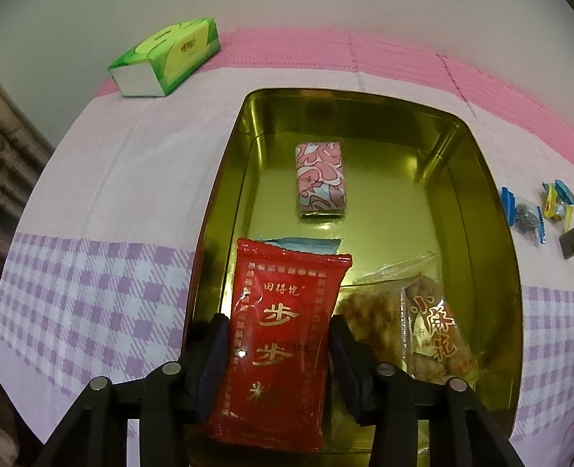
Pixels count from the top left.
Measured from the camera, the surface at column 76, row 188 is 20.1 centimetres away.
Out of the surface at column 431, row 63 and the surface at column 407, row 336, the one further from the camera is the surface at column 431, row 63.
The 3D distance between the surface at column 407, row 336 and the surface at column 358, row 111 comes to 16.0 centimetres.
